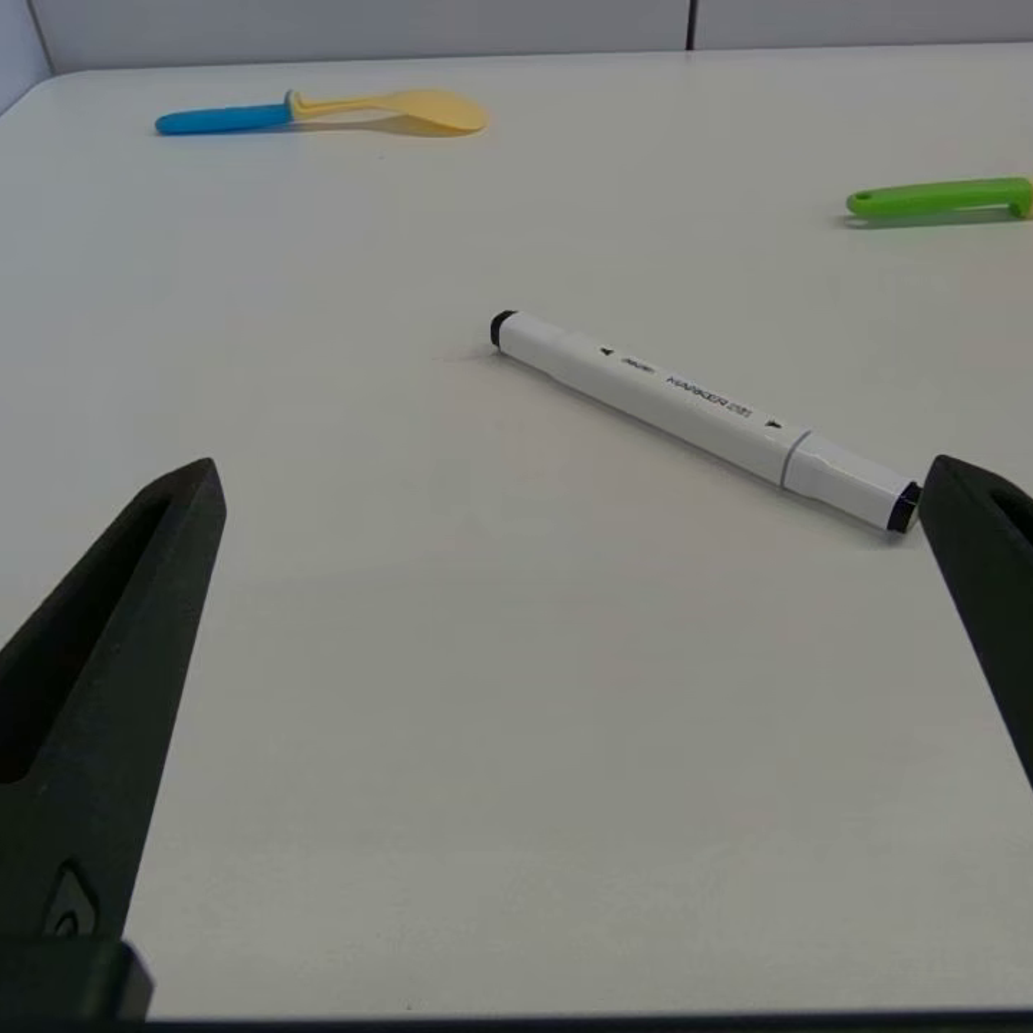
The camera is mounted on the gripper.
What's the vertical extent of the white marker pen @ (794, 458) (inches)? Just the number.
0.6
